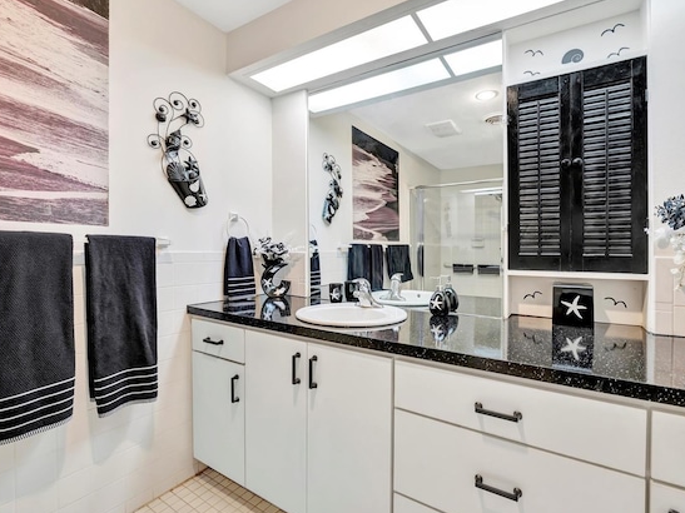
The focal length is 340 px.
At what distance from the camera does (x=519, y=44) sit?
4.71ft

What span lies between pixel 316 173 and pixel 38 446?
1711 mm

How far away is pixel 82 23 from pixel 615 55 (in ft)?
6.77

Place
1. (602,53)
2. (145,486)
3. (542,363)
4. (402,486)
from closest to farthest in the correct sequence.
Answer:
(542,363)
(402,486)
(602,53)
(145,486)

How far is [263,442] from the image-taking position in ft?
4.81

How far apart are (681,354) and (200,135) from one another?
2137mm

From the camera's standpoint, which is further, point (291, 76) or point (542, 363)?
point (291, 76)

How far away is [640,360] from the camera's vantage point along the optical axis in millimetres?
873

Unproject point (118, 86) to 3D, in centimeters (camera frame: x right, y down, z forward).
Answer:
(-97, -74, 154)

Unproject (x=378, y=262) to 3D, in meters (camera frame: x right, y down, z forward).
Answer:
(0.21, 0.03, 1.91)

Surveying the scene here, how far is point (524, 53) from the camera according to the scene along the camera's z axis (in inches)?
56.1

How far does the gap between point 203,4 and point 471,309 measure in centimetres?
200

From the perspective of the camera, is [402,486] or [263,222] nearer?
[402,486]

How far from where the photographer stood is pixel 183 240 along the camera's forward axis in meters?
1.78

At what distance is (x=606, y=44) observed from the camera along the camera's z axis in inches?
50.0

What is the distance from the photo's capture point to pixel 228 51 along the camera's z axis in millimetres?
1965

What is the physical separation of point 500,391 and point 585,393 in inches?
7.7

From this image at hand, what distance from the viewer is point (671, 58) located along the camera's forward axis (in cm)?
111

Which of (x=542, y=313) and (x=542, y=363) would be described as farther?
(x=542, y=313)

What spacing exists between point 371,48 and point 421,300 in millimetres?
1282

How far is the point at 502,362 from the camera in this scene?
89cm

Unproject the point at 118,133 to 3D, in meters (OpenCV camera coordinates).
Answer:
(-0.97, -0.54, 1.54)

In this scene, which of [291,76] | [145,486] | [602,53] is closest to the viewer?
[602,53]
